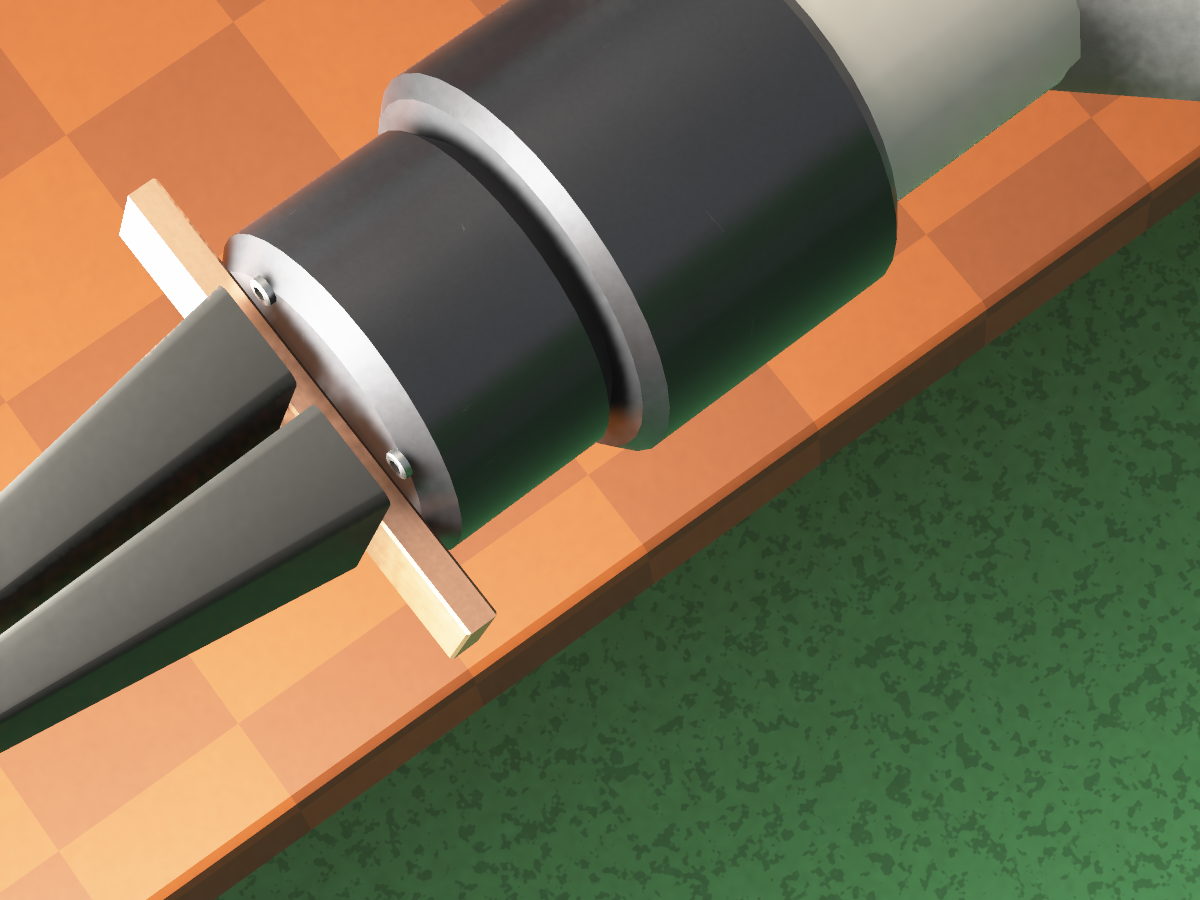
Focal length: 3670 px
Give me the depth of the surface at (445,555). I need it in cm.
about 56.7 centimetres
Between the surface at (872,5) and the surface at (1074,799), what's closest to the camera?
the surface at (872,5)
Work out how far the surface at (1110,682) is from the camera's viewpoint. I need it in cm.
about 158.3 centimetres
Looking at this photo, would you say the surface at (167,272) is nearer to the camera than the surface at (467,567)? (yes/no)
yes
For this image, determine the depth of the surface at (597,460). I need it in cm.
about 93.5 centimetres
What's the 3D distance the surface at (467,567) to the surface at (1074,799) (cm)?
about 69.2 centimetres
